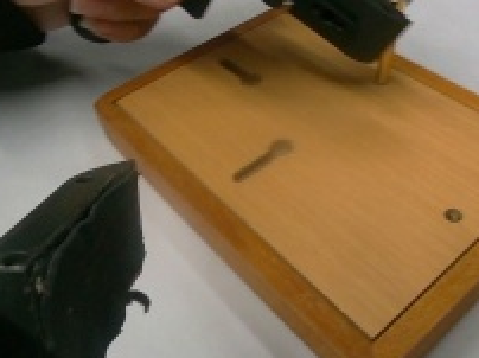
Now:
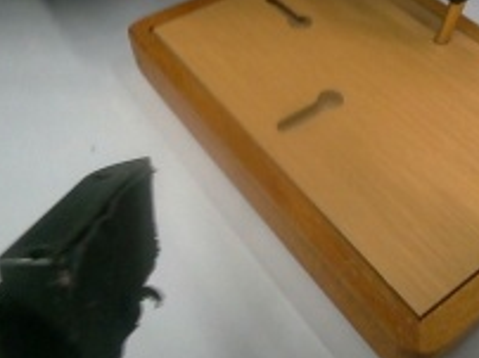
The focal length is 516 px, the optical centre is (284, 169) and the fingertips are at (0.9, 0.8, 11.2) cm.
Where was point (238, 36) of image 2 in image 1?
[194, 99]
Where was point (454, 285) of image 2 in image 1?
[403, 306]
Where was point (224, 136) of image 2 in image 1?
[184, 192]
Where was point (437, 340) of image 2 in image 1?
out of view
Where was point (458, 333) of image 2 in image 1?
[410, 350]
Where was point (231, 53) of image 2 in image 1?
[188, 115]
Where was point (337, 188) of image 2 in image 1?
[291, 228]
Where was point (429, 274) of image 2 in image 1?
[380, 298]
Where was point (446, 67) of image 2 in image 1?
[387, 105]
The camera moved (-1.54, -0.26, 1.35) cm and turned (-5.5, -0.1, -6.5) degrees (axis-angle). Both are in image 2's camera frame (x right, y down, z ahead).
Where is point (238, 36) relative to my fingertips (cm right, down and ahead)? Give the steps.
In image 1: (194, 99)
Lens distortion: small
Corrected for the turn = (194, 99) rotated by (5.5, 0.1, 6.5) degrees = (205, 38)
Disparity in x = 205 - 238 = -33 px
Pixels from centre = 205 - 284 = -79 px
Depth = (focal length × move right - pixels from centre × move ahead) / disparity = (516 × (-1.54) - (-79) × 1.35) / (-33) = (-794.64 - (-106.65)) / (-33) = -687.99 / (-33) = 20.8 cm
Right of the camera = (x - centre x) × depth / focal length = (238 - 284) × 20.8 / 516 = -1.9 cm
Down from the camera = (y - centre y) × depth / focal length = (36 - 169) × 20.8 / 516 = -5.4 cm
From the fingertips = (right, down, depth) - fingertips = (-1.9, -5.4, 20.8) - (0.9, 0.8, 11.2) = (-2.8, -6.2, 9.6) cm
Is that point where the fingertips would close? no
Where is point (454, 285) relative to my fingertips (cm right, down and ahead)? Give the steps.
In image 1: (403, 306)
Lens distortion: small
Corrected for the turn = (403, 306) rotated by (5.5, 0.1, 6.5) degrees = (388, 267)
Disparity in x = 388 - 454 = -66 px
Pixels from centre = 388 - 284 = 104 px
Depth = (focal length × move right - pixels from centre × move ahead) / disparity = (516 × (-1.54) - 104 × 1.35) / (-66) = (-794.64 - 140.4) / (-66) = -935.04 / (-66) = 14.2 cm
Right of the camera = (x - centre x) × depth / focal length = (454 - 284) × 14.2 / 516 = 4.7 cm
Down from the camera = (y - centre y) × depth / focal length = (285 - 169) × 14.2 / 516 = 3.2 cm
From the fingertips = (right, down, depth) - fingertips = (4.7, 3.2, 14.2) - (0.9, 0.8, 11.2) = (3.8, 2.4, 3.0) cm
Is that point where the fingertips would close? no
